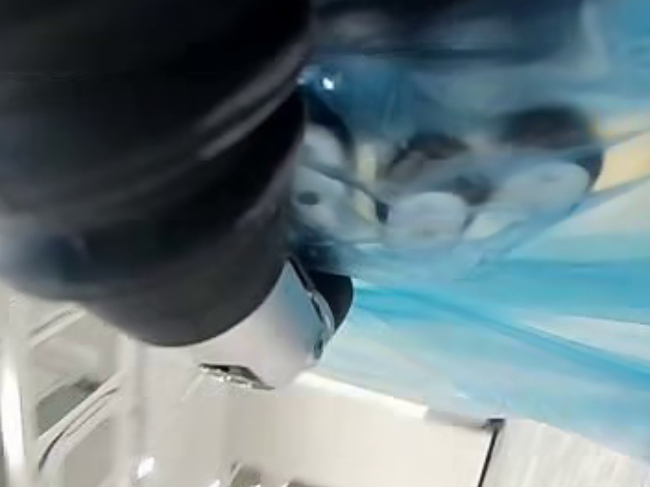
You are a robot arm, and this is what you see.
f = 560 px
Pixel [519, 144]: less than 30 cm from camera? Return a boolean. True
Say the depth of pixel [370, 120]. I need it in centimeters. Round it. 10 cm
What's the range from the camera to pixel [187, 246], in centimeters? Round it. 8 cm
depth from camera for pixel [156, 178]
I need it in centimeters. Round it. 7 cm
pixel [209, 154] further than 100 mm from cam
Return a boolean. False
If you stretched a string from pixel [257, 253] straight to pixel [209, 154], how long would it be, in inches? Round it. 1 in
